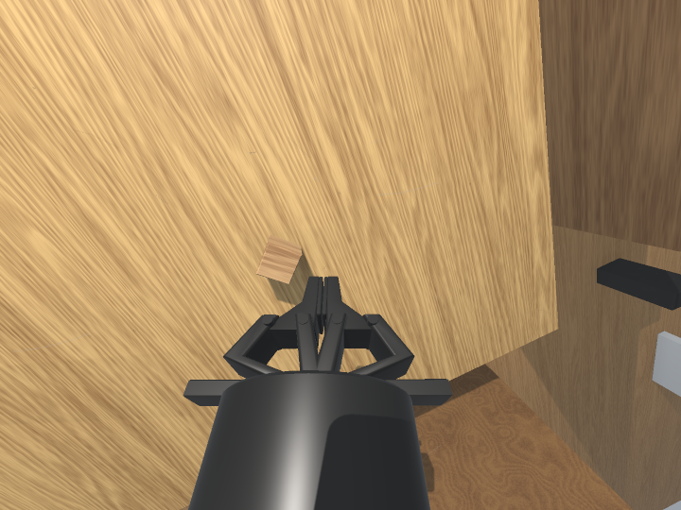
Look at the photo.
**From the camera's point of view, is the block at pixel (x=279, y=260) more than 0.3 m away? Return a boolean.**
false

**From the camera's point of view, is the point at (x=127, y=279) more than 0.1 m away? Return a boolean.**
true

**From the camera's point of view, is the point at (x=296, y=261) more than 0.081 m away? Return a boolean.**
true

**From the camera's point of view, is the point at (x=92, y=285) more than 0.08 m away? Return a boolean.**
true

